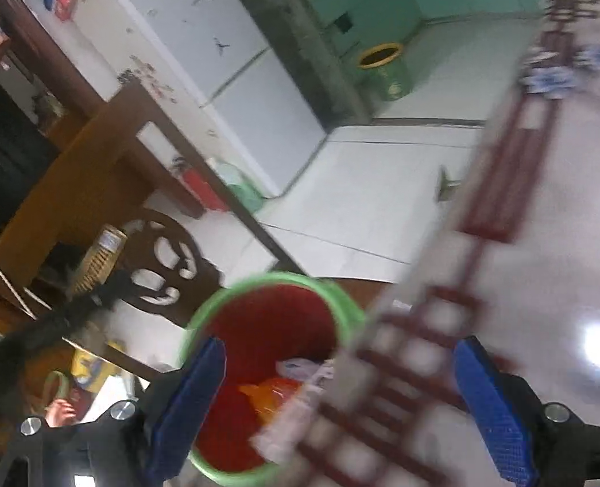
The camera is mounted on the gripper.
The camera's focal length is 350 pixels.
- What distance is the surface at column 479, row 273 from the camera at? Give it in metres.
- 0.201 metres.
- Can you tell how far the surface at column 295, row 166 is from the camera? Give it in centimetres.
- The surface at column 295, row 166 sits about 177.2 centimetres away.
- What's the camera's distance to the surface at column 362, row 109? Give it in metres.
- 1.720 metres or so.
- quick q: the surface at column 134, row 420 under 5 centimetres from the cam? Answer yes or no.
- No
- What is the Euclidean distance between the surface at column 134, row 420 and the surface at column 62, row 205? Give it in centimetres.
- I'd say 53.2 centimetres.
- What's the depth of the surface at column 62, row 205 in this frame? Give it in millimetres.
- That's 469 millimetres.
